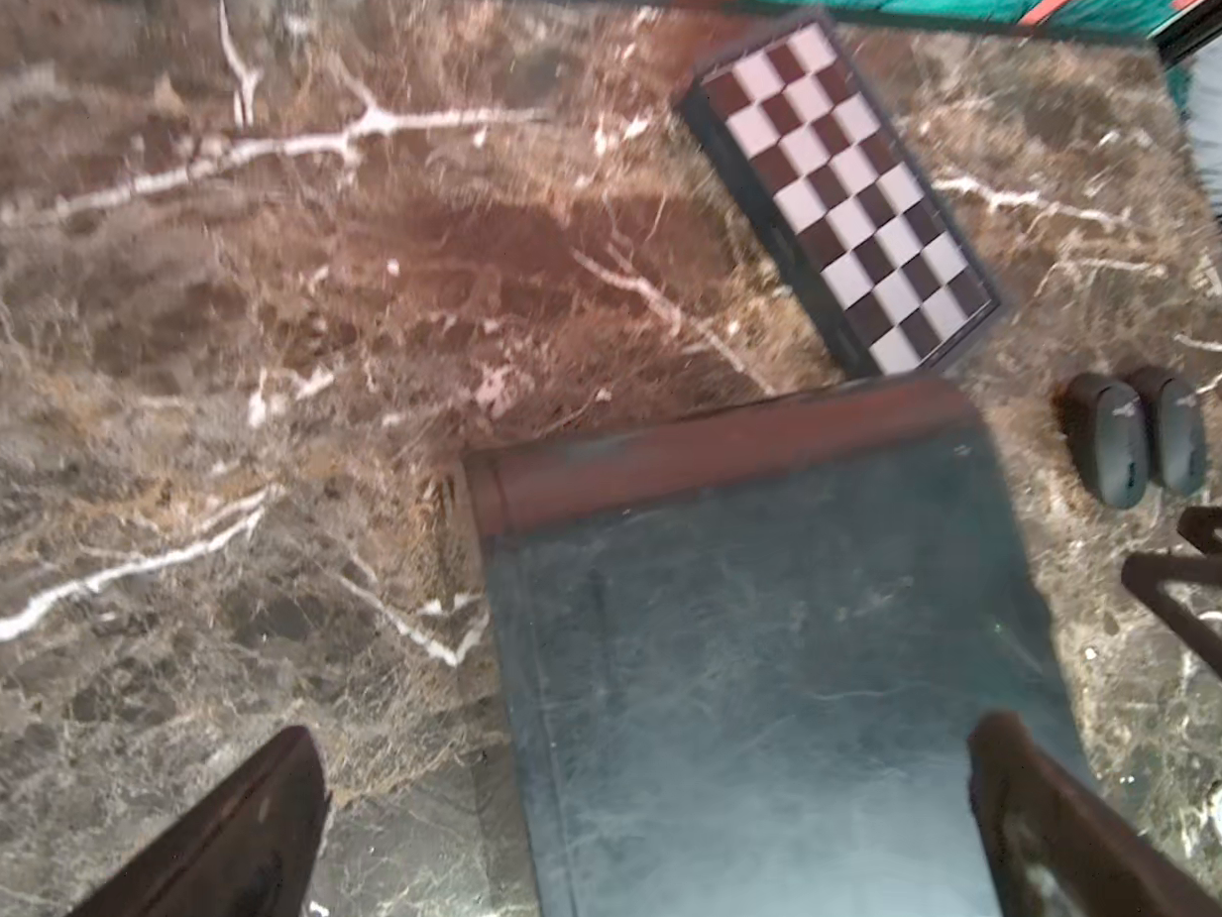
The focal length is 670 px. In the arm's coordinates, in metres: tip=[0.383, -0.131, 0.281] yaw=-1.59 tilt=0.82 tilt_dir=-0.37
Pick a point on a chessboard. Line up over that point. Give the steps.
Chessboard: at (842, 195)
Where the gripper would land: (533, 684)
Offset right in the image ≈ 0.223 m
Offset up in the image ≈ 0.257 m
Image right, in the arm's axes = (cos(yaw), sin(yaw)) = (cos(-1.59), sin(-1.59)) = (-0.019, -1.000)
Image up, in the arm's axes = (-sin(yaw), cos(yaw)) = (1.000, -0.019)
Move = offset right * image right + offset up * image up = 0.223 * (-0.019, -1.000) + 0.257 * (1.000, -0.019) = (0.253, -0.228) m
Goal = tip + move = (0.383, -0.131) + (0.253, -0.228) = (0.636, -0.359) m
Length of the move = sqrt(0.253^2 + (-0.228)^2) = 0.341 m
Lined up to begin with (within 0.02 m)? 0.341 >= 0.02, so no
